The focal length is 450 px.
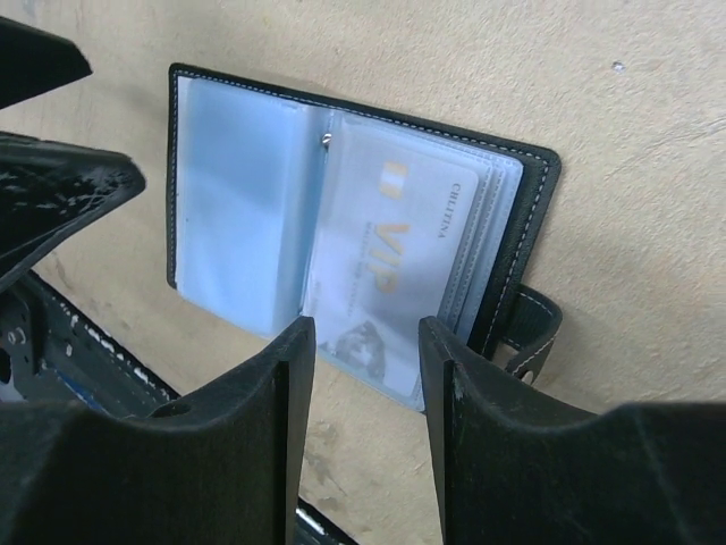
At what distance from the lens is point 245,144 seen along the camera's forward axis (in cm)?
17.0

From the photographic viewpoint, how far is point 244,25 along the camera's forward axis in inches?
6.80

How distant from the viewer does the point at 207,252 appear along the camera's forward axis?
7.69 inches

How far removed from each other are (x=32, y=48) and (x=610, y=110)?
19.8 cm

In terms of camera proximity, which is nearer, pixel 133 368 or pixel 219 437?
pixel 219 437

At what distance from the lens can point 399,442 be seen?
0.187 metres

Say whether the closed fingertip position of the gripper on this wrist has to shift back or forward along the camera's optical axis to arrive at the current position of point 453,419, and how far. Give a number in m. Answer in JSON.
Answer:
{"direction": "back", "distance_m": 0.058}

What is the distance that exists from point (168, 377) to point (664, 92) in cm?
27.4

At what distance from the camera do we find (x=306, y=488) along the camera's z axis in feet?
0.746

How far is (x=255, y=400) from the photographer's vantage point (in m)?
0.080

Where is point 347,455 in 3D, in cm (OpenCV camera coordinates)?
(-1.1, 8.2, 20.6)

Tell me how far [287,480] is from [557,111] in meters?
0.119

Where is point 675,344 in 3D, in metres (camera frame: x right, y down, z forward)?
(0.086, 0.019, 0.125)

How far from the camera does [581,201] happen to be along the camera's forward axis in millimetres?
128

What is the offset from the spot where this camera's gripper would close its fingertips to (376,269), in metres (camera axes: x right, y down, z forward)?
(0.003, -0.019, 0.008)

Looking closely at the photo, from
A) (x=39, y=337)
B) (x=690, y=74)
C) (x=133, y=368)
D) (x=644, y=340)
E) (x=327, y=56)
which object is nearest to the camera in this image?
(x=690, y=74)

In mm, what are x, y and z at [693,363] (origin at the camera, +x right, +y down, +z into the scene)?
(91, 24, 123)

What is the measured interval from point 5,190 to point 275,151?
0.269ft

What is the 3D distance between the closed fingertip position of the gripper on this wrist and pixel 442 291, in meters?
0.028

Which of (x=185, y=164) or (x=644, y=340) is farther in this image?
(x=185, y=164)

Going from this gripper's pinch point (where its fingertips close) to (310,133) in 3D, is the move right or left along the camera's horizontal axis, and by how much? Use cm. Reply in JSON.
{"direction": "left", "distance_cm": 2.0}

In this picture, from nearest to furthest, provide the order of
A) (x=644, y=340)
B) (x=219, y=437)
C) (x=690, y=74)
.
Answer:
(x=219, y=437) → (x=690, y=74) → (x=644, y=340)

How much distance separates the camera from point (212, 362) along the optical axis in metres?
0.241

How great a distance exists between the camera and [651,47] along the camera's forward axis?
0.363ft

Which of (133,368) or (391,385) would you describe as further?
(133,368)

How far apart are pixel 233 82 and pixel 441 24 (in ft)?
0.284

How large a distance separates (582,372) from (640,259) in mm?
40
